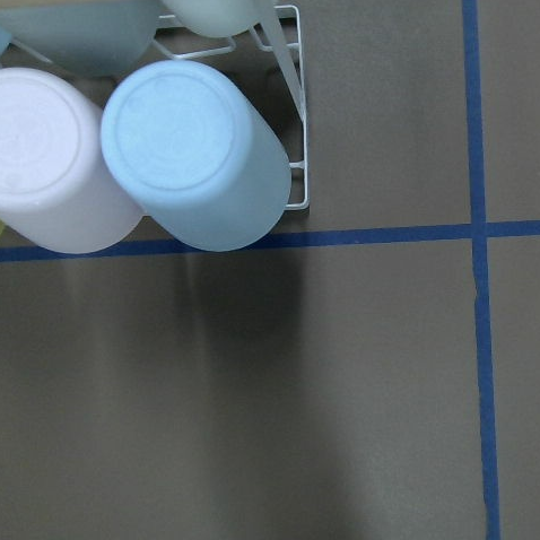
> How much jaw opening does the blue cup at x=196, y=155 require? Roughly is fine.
2 in
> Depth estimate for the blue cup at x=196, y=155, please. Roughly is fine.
8 in
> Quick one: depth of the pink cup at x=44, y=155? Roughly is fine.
8 in
